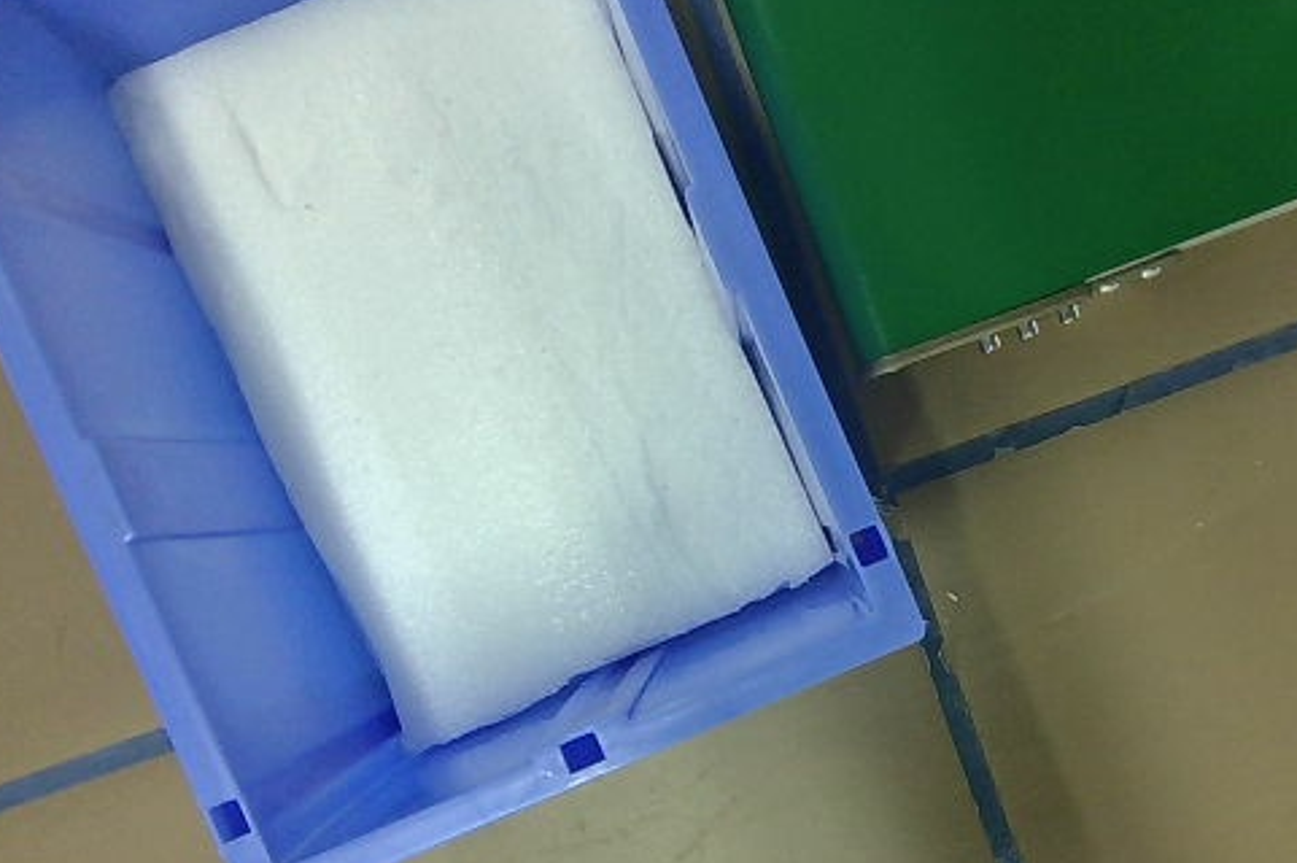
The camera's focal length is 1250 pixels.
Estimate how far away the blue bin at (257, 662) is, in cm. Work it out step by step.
Physical size ≈ 20.2 cm
Edge pixels: (50, 463), (730, 173)
Size in pixels = √((730 - 50)² + (463 - 173)²) = 739 px
Distance = focal length · physical size / size in pixels = 1250 · 20.2 / 739 = 34.2 cm
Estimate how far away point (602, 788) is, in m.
0.48
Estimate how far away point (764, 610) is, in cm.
43.3
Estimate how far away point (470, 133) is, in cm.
43.4
